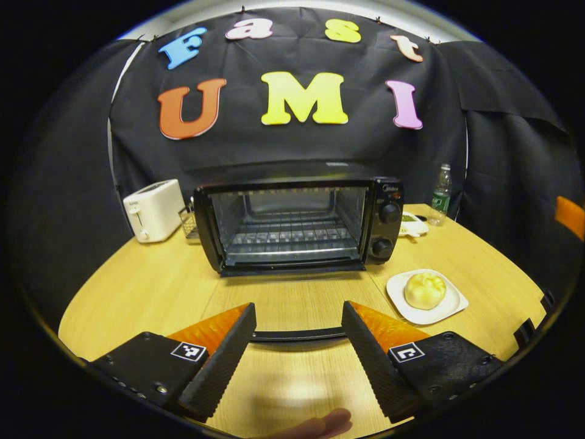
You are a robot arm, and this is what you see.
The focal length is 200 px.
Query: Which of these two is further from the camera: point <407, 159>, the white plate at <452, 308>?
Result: Point <407, 159>
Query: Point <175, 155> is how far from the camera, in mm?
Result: 649 mm
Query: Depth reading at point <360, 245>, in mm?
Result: 319 mm
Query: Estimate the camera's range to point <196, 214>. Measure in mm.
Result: 280 mm
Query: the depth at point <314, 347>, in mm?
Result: 199 mm
